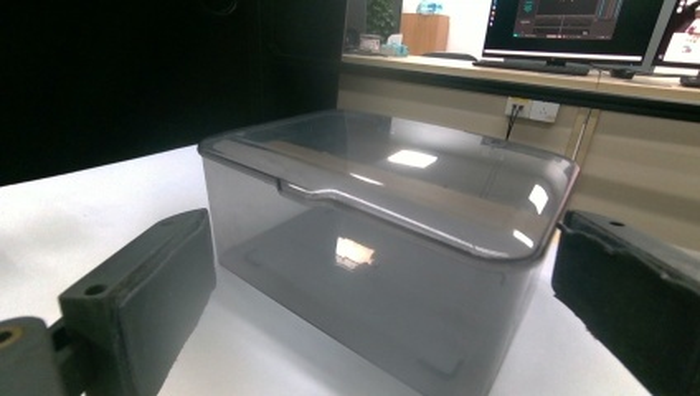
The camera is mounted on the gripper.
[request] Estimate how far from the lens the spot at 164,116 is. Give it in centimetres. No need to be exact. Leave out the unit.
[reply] 133
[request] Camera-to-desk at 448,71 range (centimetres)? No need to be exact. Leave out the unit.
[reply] 111
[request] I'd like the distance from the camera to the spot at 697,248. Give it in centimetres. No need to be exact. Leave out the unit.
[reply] 117
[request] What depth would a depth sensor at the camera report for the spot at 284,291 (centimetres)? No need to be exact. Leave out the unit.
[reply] 25
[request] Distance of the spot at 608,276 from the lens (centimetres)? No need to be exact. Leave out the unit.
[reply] 7
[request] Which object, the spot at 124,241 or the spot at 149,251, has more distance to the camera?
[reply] spot at 124,241
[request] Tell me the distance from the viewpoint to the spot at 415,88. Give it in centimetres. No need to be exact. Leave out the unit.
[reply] 151
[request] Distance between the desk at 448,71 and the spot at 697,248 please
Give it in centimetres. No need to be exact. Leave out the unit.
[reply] 100
